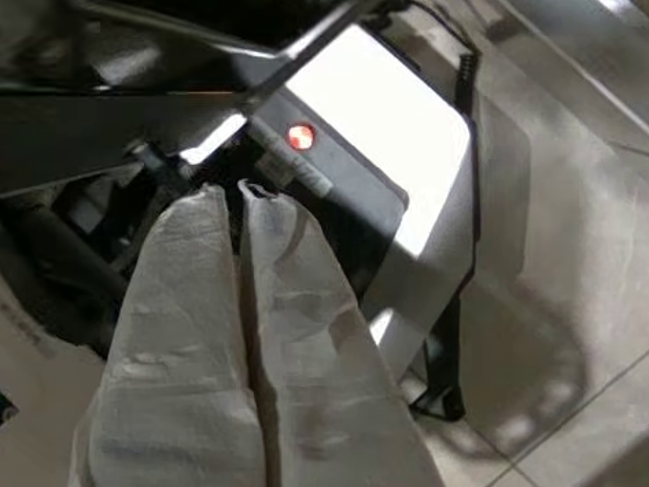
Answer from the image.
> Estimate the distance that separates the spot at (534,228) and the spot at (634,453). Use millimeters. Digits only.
317
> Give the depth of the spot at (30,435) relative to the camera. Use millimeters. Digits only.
306
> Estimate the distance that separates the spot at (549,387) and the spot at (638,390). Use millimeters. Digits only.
102
